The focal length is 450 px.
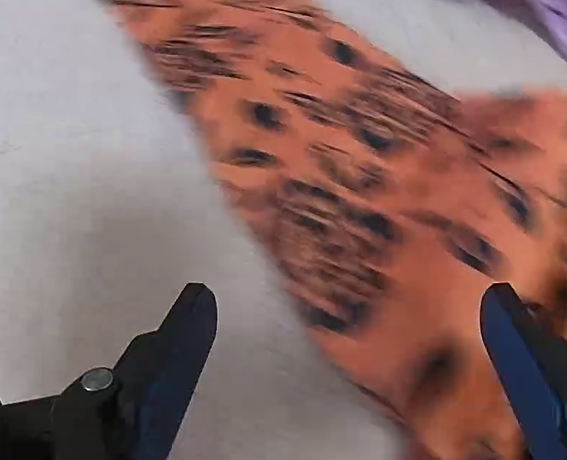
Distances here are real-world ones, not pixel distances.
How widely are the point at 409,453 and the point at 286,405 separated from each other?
2.03 inches

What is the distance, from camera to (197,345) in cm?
9.6

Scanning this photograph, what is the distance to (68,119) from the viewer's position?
237 mm

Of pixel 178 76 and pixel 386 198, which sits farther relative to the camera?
pixel 178 76

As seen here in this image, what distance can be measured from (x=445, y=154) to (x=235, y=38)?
6.25 inches

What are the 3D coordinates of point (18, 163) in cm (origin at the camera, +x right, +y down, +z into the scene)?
(-15.0, -3.2, 21.8)

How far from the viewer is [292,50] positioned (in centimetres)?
27.4

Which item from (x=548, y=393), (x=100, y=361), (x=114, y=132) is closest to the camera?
(x=548, y=393)

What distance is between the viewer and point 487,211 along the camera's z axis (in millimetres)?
170

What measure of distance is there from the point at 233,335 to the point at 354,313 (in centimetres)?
5.0

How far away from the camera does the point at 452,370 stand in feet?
0.460

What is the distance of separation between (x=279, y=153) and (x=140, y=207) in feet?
0.249

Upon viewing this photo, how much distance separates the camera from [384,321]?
159mm

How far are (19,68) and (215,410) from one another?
0.259 metres

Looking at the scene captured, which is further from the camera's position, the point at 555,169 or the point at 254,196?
the point at 254,196

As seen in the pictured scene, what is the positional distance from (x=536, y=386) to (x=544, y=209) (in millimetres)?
118

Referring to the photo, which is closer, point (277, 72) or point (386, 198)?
point (386, 198)

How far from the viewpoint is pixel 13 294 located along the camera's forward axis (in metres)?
0.178

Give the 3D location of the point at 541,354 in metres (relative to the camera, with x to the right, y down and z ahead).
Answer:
(0.049, 0.026, 0.075)

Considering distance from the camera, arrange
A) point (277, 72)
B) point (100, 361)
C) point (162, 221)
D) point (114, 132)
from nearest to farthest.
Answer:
point (100, 361)
point (162, 221)
point (114, 132)
point (277, 72)

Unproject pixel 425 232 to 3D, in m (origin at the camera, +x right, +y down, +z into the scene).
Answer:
(0.059, 0.002, 0.179)

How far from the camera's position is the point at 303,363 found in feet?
0.575

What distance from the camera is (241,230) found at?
20.7cm
